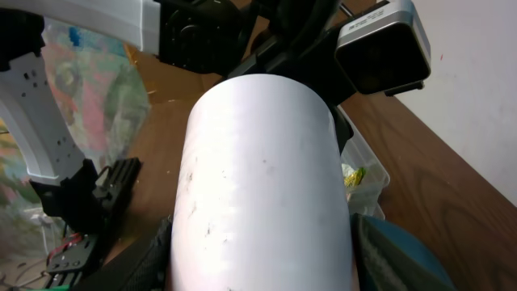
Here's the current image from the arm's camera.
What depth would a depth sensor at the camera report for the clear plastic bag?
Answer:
948 mm from the camera.
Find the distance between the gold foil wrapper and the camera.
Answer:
The gold foil wrapper sits about 476 mm away.
